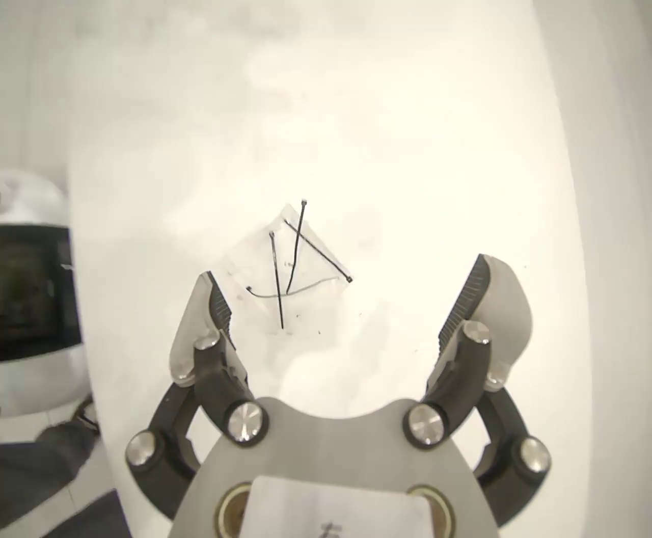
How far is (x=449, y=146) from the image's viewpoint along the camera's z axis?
28.8cm

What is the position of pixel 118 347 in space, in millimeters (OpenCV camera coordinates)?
(-213, 89, 219)

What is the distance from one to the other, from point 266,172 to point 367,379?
0.810ft

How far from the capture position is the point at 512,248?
0.975 ft

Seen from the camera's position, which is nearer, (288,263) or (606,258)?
(288,263)

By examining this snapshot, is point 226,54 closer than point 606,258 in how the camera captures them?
Yes

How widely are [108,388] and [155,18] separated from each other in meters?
0.394

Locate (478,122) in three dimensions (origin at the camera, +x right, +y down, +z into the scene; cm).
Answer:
(17.5, -16.6, 29.5)

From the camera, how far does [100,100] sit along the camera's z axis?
0.221m

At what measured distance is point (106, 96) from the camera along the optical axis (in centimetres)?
22.3

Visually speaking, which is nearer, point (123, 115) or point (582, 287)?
point (123, 115)

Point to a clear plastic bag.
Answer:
(243, 253)

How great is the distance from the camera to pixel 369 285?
0.266 metres

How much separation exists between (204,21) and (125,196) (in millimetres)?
209

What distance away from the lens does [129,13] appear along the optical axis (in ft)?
0.746

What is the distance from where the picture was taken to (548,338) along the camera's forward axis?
11.87 inches

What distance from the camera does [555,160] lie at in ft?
1.019

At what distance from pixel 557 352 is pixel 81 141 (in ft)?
1.972
